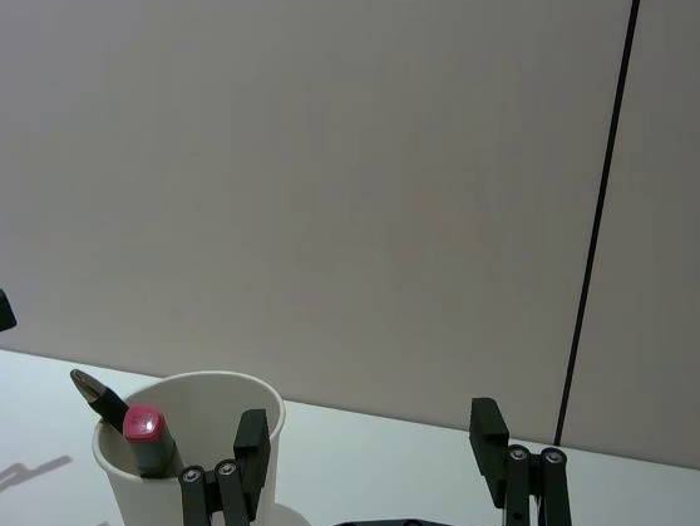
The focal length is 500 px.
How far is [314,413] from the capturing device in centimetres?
45.5

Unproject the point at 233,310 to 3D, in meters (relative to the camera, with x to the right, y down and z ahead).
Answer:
(-0.106, 0.044, 0.455)

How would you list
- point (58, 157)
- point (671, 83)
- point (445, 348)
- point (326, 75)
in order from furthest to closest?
1. point (58, 157)
2. point (445, 348)
3. point (326, 75)
4. point (671, 83)

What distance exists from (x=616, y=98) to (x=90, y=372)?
53.7 cm

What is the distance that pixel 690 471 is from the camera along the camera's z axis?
37.7cm

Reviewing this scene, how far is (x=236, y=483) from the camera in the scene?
0.440ft

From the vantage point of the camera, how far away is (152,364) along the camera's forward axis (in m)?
0.508

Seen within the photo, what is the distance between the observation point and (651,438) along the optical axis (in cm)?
37.9

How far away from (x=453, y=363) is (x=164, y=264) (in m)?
0.275

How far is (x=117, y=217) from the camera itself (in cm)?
45.5

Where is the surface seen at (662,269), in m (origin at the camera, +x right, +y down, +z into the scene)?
(0.216, 0.004, 0.334)

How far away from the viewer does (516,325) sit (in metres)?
0.380

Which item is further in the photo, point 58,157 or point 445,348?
point 58,157

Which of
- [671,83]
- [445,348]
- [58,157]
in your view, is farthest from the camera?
[58,157]

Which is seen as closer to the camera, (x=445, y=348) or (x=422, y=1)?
(x=422, y=1)

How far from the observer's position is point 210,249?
43.9 centimetres

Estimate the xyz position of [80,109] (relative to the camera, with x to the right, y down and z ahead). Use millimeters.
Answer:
(-231, -131, 427)

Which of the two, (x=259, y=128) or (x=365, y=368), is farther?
(x=365, y=368)

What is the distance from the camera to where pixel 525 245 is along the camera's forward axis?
35.8cm

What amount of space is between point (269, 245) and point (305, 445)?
176 mm

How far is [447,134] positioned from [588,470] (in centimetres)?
28.4

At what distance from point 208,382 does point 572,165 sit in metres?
0.273

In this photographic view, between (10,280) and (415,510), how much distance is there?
0.463 m
